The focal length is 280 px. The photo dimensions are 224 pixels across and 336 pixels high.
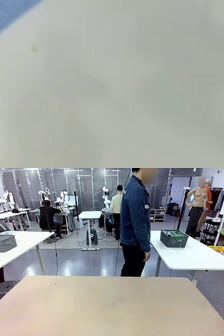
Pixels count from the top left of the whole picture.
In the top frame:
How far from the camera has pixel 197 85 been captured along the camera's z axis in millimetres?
619

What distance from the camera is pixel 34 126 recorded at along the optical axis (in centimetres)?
62.7

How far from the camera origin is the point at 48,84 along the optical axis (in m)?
0.648

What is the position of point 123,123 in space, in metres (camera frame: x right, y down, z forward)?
(0.024, 0.086, 0.613)

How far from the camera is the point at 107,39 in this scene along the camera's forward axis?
66.1 cm

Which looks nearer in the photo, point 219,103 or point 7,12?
point 219,103

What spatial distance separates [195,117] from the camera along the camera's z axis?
0.603 metres

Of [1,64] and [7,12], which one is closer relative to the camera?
[1,64]

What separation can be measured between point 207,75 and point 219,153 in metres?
0.181

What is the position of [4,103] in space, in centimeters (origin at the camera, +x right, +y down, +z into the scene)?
(-26.2, 4.2, 64.6)

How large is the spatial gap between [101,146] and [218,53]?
348 mm

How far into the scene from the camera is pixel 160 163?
0.585 meters

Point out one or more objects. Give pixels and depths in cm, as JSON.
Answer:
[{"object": "broad tan bench", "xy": [144, 80], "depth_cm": 63.1}]

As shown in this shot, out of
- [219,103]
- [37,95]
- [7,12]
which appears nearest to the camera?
[219,103]

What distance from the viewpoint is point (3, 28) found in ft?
5.557

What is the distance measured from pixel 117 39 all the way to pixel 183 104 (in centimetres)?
21.6

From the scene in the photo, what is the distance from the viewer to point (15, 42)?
683mm

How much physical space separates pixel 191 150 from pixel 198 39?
0.261m
